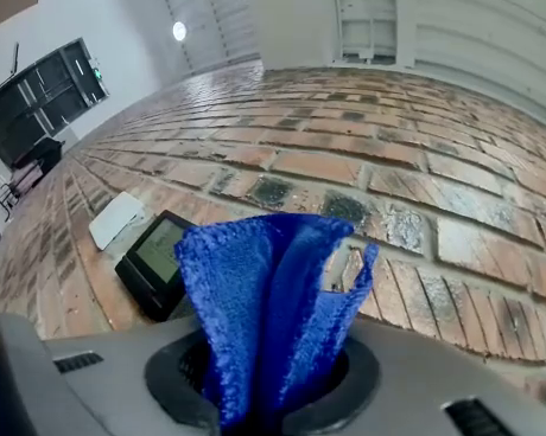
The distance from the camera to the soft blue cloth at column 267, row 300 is 3 in.
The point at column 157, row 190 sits 10 in from the camera.
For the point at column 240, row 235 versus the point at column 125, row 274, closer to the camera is the point at column 240, row 235.
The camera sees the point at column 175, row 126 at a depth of 20 in.
